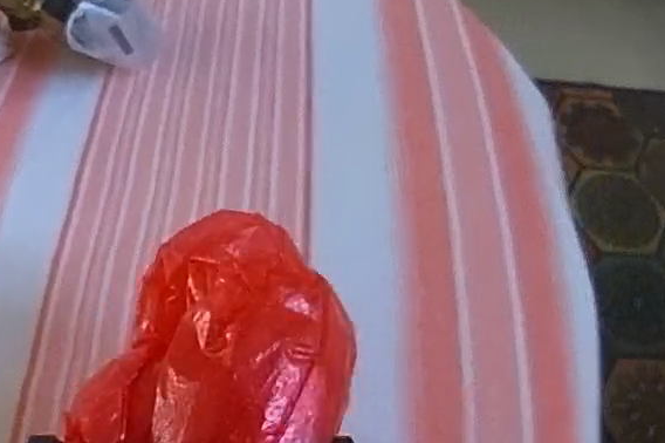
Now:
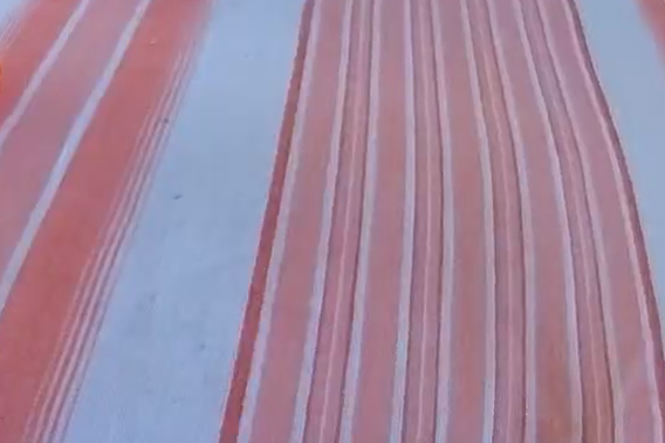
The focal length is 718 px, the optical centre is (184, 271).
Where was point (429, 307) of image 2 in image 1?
hidden
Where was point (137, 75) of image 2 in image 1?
out of view
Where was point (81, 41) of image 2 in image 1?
out of view
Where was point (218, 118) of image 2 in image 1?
[12, 260]
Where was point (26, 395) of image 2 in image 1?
out of view
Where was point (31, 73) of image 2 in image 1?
out of view
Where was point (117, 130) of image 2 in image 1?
out of view
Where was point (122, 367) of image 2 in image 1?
out of view
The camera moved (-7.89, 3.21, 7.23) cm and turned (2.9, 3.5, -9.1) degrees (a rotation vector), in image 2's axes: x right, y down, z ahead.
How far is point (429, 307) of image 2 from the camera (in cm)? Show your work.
Match in image 1: hidden, so can't triangulate
Depth: about 12.5 cm
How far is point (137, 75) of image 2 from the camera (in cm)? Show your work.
Match in image 1: out of view, so can't triangulate
Depth: about 17.0 cm
